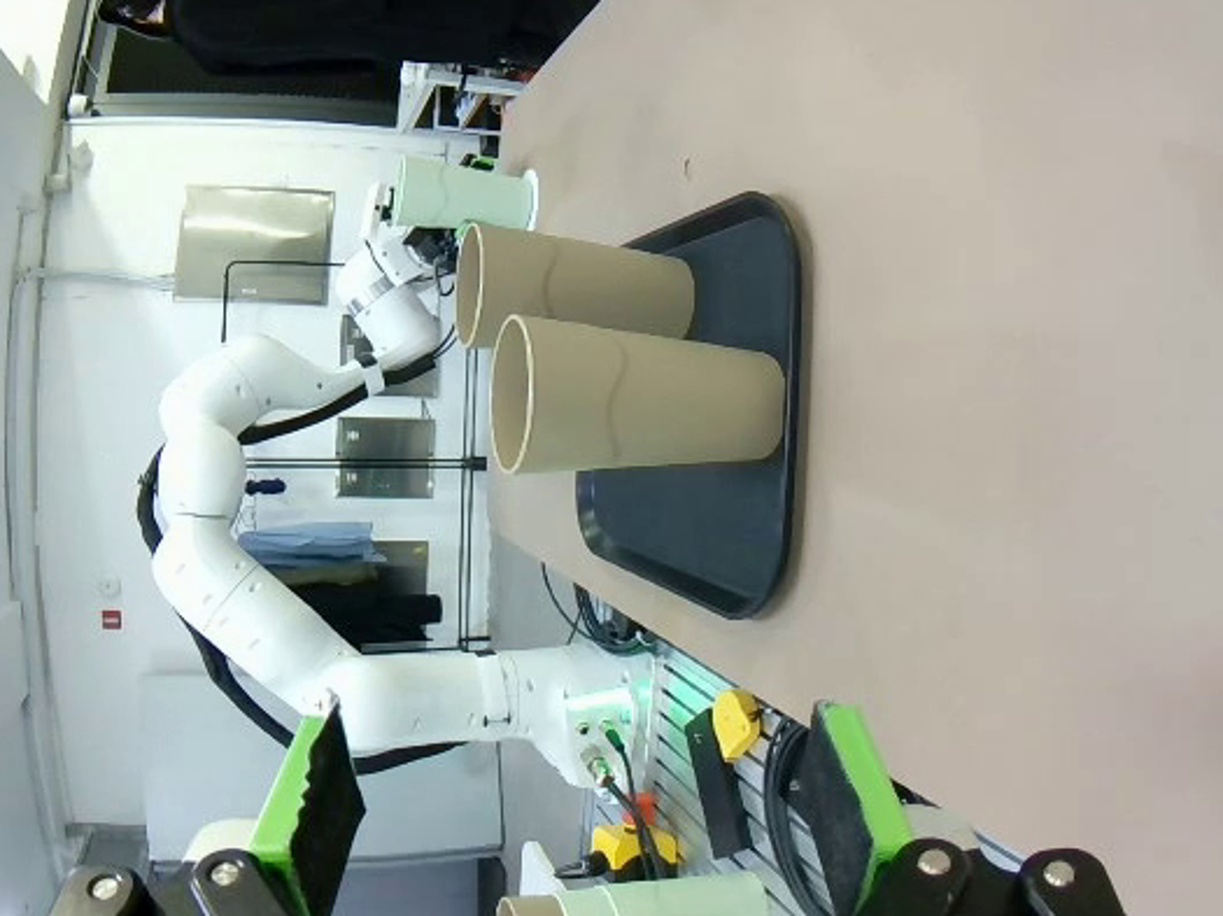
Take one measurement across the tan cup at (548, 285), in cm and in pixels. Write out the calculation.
Physical span ≈ 16.8 cm
Edge pixels: (457, 285), (693, 285)
Span in pixels = 693 − 457 = 236 px
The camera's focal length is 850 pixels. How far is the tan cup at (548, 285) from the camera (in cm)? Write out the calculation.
Distance = focal length × physical span ÷ span in pixels = 850 × 16.8 ÷ 236 = 60.5 cm
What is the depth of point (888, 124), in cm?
38.0
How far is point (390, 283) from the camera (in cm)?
111.8
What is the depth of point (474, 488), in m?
4.47
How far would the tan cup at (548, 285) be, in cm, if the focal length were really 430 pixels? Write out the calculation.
Distance = focal length × physical span ÷ span in pixels = 430 × 16.8 ÷ 236 = 30.6 cm
